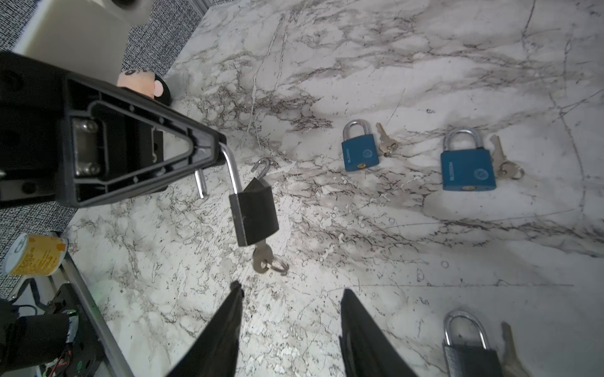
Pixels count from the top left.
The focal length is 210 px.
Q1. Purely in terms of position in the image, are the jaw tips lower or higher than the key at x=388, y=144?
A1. In the image, the jaw tips appear lower than the key at x=388, y=144.

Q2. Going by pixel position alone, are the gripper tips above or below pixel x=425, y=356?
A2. In the frame, the gripper tips are above pixel x=425, y=356.

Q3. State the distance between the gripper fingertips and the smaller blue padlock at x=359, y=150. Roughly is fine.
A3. Distance is 0.19m.

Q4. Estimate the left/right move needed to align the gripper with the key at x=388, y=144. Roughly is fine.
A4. 0.11m to the right or so.

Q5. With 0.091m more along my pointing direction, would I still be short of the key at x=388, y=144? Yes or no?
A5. Yes.

